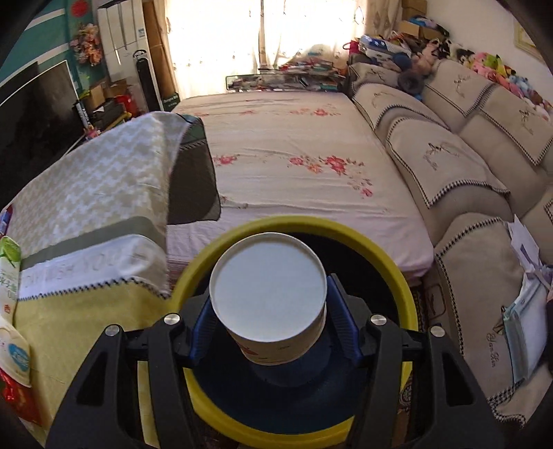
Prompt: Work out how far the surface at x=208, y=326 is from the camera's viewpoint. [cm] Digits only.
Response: 8.3

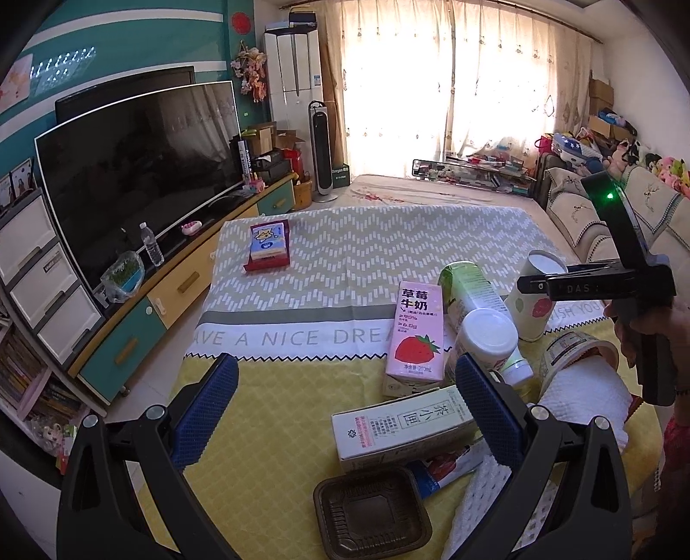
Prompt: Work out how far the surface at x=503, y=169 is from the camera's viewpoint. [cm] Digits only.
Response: 203.8

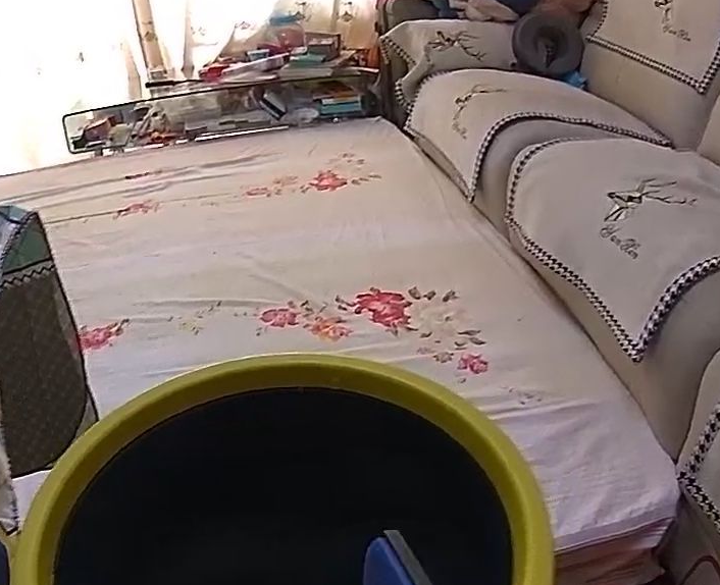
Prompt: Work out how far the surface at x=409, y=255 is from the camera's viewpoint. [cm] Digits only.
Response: 146.2

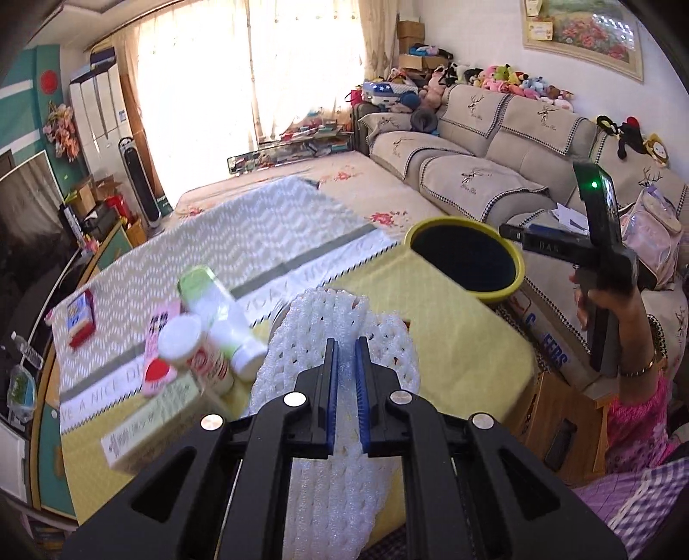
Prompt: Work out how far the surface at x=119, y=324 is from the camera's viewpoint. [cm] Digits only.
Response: 29.7

